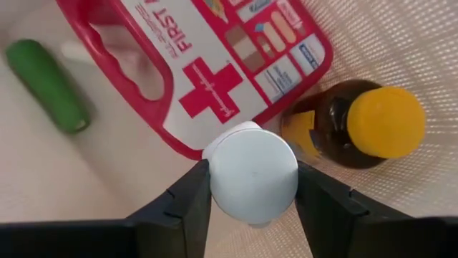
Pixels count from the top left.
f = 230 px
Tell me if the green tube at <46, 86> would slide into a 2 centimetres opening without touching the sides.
nope

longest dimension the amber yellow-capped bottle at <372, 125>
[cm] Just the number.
10.1

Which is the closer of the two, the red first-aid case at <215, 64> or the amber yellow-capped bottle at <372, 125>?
amber yellow-capped bottle

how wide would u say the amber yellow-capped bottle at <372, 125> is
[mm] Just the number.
66

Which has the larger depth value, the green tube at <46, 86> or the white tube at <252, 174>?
green tube

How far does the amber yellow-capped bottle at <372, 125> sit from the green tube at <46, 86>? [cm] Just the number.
28.6

